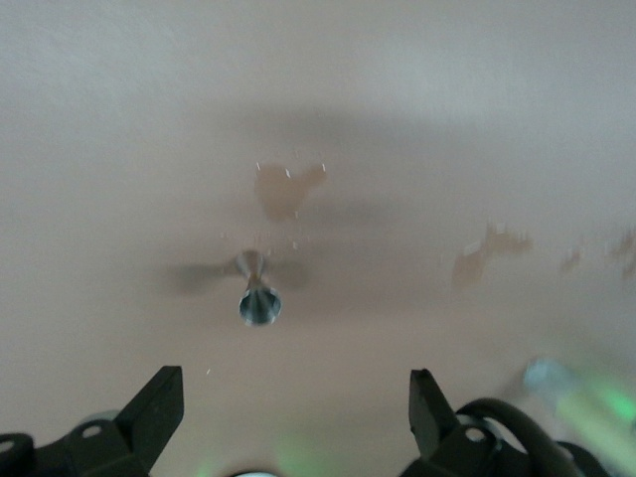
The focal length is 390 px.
Are my fingertips within 500 mm of the small silvery hourglass-shaped metal measure at (x=259, y=305)?
Yes
